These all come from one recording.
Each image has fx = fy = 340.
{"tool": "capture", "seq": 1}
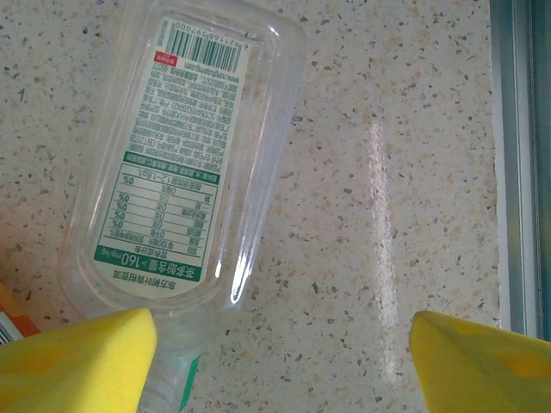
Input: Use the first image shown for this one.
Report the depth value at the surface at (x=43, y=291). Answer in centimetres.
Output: Its depth is about 14.4cm.
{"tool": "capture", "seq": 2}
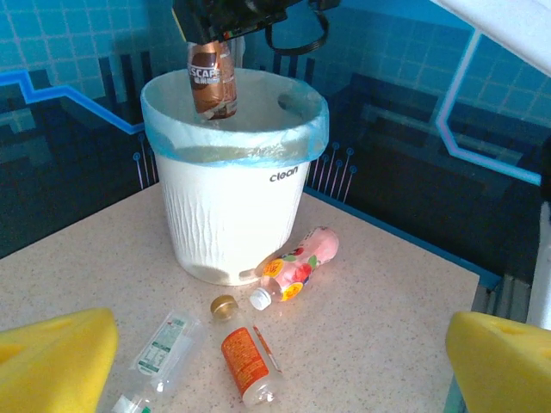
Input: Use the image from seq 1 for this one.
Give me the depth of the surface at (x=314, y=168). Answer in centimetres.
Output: 15.8cm or so.
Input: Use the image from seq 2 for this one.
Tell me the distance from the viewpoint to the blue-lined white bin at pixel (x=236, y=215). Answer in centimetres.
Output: 48.2cm.
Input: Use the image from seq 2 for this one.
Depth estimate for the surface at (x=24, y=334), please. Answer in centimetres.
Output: Maybe 7.4cm.
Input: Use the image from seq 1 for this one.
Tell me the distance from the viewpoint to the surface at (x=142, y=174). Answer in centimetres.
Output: 9.2cm or so.
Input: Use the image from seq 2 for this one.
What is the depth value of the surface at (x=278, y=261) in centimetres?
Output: Roughly 55.7cm from the viewpoint.
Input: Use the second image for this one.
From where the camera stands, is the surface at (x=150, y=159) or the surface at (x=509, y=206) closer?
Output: The closer one is the surface at (x=509, y=206).
